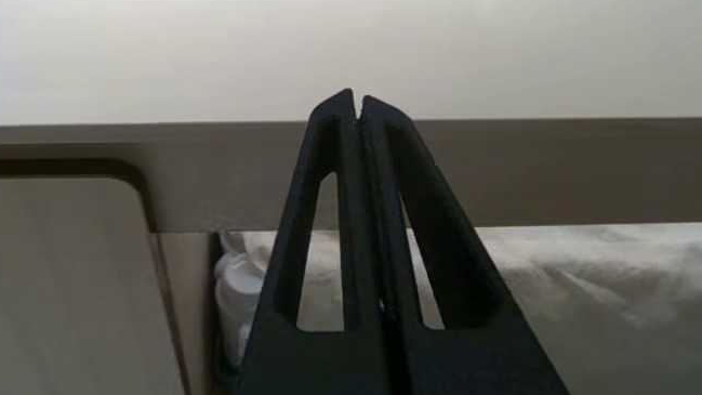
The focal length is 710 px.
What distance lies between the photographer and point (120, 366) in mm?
550

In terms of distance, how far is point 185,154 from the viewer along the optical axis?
15.64 inches

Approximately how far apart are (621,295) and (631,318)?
2.7 cm

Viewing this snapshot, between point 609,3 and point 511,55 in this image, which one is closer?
point 511,55

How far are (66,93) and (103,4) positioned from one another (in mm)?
96

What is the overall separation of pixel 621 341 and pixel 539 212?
1.226 ft

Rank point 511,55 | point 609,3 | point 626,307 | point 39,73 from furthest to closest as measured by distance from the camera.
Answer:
1. point 626,307
2. point 609,3
3. point 511,55
4. point 39,73

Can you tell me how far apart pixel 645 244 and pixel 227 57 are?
1.714ft

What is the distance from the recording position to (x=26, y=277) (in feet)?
1.504

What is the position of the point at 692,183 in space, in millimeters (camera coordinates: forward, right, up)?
(445, 207, 10)

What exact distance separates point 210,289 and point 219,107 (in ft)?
1.217

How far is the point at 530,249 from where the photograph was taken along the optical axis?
0.745 meters

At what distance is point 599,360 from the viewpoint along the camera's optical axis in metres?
0.773

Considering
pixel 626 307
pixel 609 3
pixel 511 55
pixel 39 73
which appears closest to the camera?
pixel 39 73

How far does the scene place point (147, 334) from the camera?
1.711 feet

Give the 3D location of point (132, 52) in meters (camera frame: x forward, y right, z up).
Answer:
(0.420, -0.135, 0.090)

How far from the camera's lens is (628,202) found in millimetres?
455

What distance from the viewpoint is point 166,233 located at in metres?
0.486

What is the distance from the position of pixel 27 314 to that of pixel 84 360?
7.0cm

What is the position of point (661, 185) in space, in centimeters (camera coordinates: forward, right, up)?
(44.4, 18.8, 0.8)

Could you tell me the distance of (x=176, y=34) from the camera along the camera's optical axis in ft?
1.436

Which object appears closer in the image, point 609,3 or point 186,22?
point 186,22
